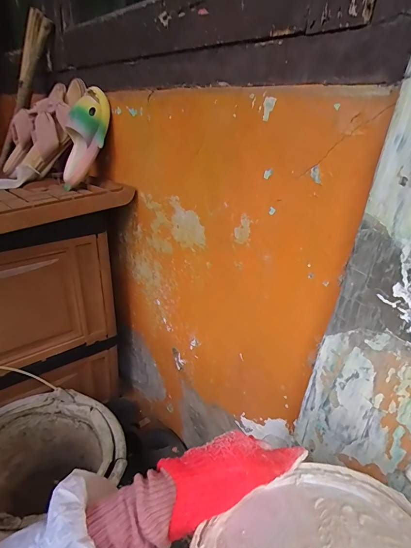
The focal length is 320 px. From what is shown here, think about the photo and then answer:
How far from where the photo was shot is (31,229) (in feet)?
1.720

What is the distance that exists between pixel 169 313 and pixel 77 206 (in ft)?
0.907

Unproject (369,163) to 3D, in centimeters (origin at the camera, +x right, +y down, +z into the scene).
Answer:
(16.2, -10.9, 31.3)

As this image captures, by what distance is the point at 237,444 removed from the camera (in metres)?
0.315

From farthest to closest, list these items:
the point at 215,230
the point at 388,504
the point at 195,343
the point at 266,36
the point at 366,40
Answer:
1. the point at 195,343
2. the point at 215,230
3. the point at 266,36
4. the point at 366,40
5. the point at 388,504

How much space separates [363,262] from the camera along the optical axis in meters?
0.316

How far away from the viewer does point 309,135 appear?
34.5cm

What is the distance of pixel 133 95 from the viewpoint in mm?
572

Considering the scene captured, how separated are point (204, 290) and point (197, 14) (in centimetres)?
40.4

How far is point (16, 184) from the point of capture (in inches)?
28.16

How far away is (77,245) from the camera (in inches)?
24.90

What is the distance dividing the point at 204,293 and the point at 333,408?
27.3cm

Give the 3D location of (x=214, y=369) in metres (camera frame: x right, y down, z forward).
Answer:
(0.017, 0.184, 0.612)

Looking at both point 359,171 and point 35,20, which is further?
point 35,20

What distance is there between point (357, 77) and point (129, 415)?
2.851 feet

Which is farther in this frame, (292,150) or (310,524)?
(292,150)

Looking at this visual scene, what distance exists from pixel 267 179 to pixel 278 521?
14.02 inches

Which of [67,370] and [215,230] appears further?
[67,370]

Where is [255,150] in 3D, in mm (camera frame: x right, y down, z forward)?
(64, -159, 406)

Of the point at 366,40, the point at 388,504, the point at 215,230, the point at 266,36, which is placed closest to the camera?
the point at 388,504

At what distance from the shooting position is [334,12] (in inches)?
11.94

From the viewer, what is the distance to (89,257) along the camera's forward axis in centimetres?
66.5

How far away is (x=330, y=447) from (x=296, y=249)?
10.03 inches
